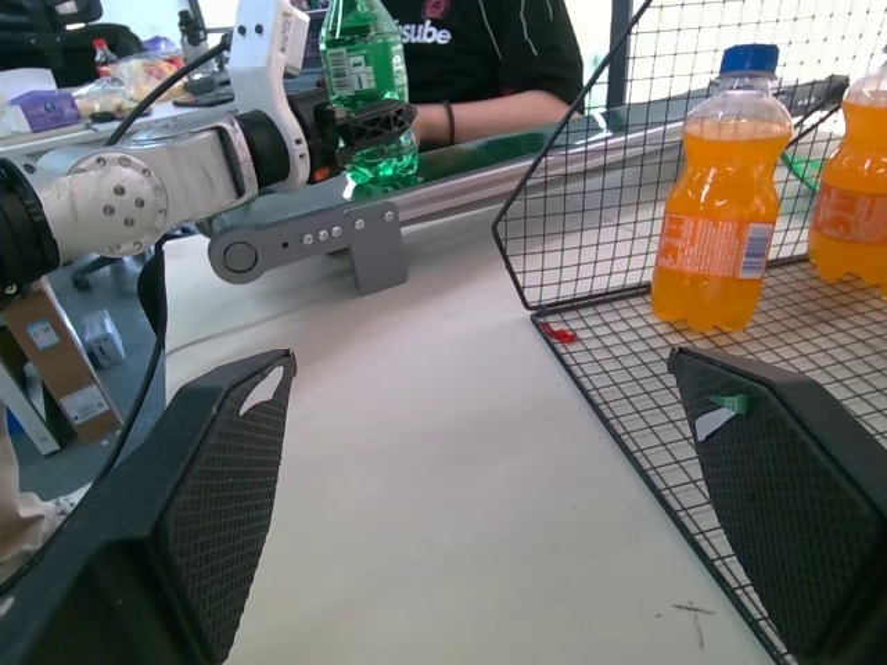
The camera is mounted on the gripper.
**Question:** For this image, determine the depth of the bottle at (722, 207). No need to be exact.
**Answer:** 0.30 m

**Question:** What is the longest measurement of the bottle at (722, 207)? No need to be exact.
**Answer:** 0.16 m

